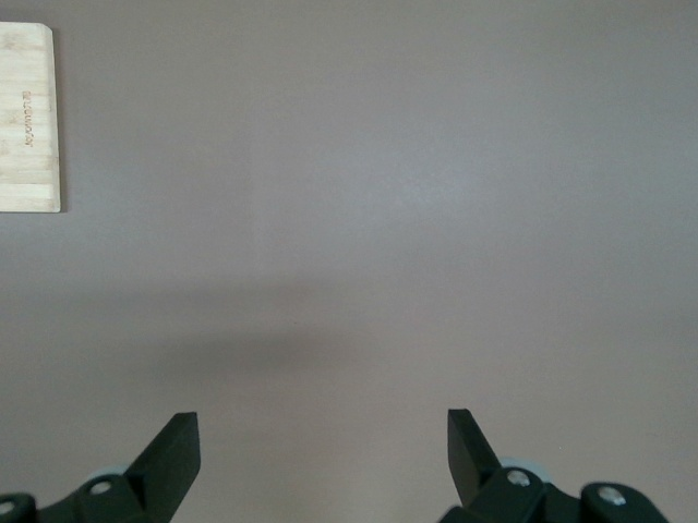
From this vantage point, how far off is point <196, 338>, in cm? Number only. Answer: 58.0
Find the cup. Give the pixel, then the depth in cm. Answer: no cup in view
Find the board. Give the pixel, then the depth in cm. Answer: <27, 121>, 54.1 centimeters
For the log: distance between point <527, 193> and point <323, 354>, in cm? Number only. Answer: 35.7
